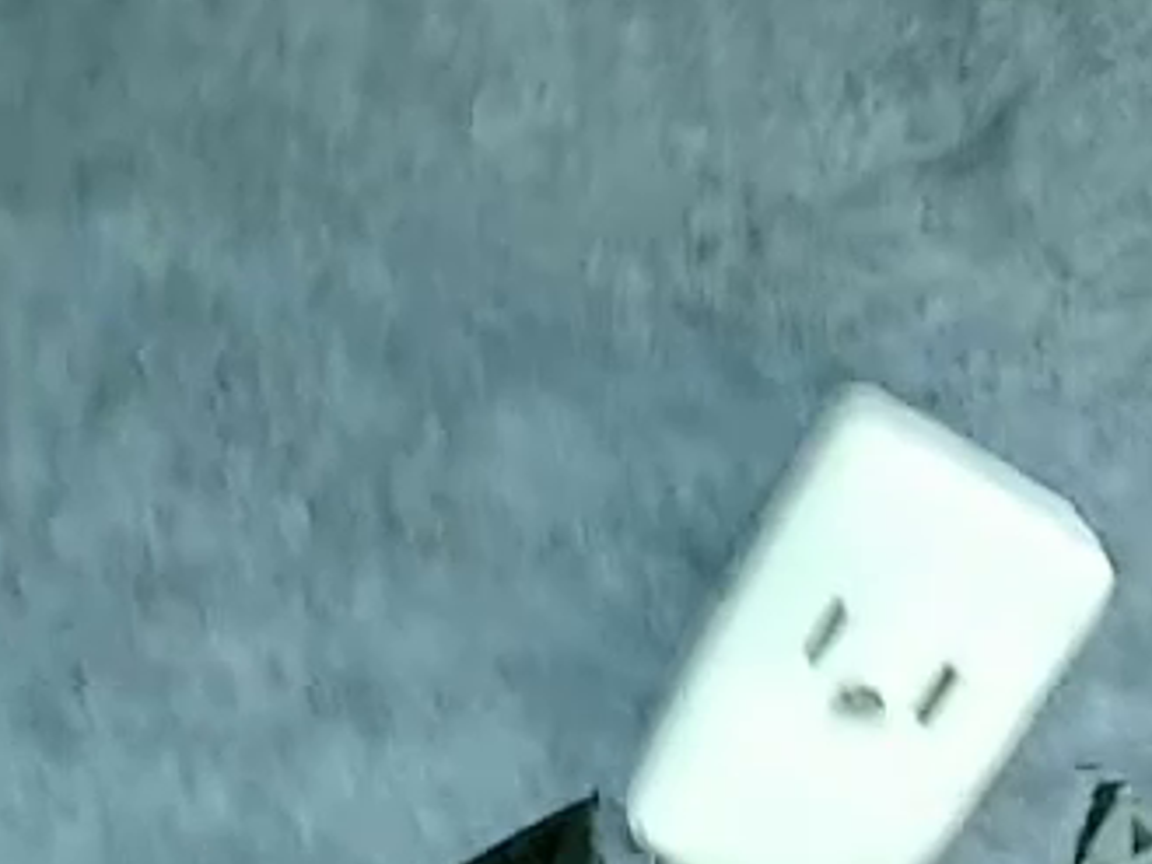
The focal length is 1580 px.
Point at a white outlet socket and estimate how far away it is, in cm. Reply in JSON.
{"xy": [866, 666], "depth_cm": 14.9}
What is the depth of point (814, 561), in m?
0.146
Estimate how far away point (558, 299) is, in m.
0.160
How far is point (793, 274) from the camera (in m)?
0.158
